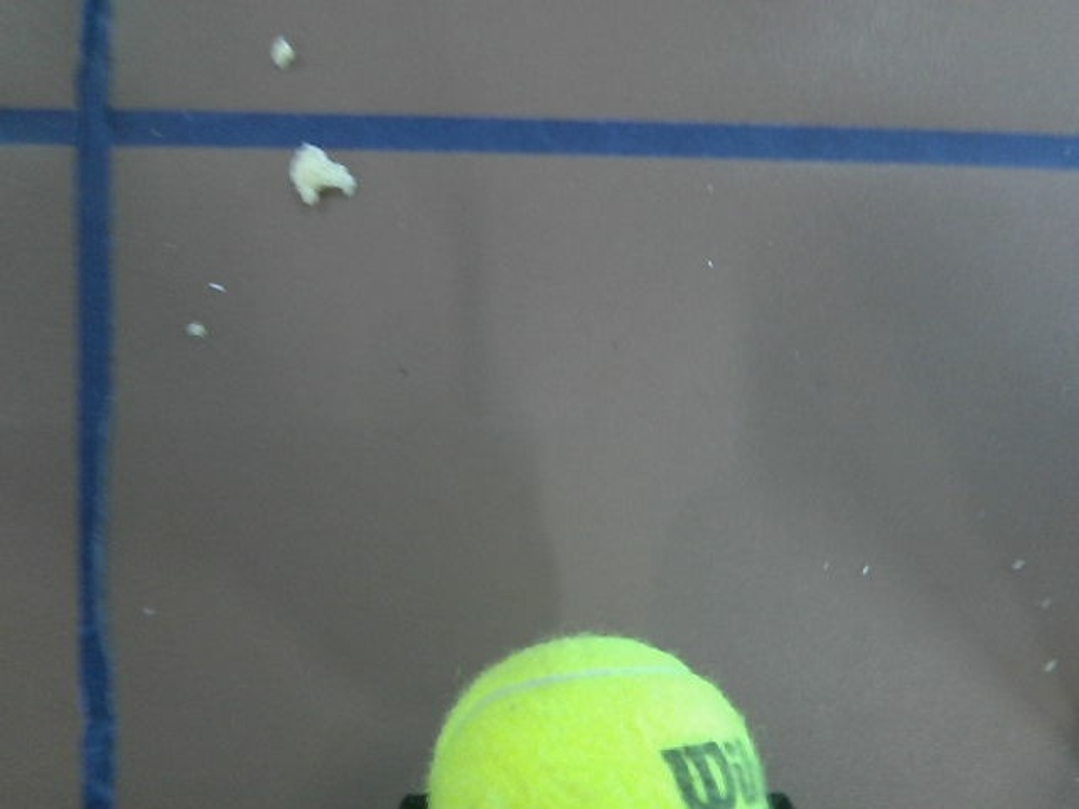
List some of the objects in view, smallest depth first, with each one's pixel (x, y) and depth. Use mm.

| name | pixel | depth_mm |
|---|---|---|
| white crumb | [282, 53] | 215 |
| white crumb | [312, 172] | 216 |

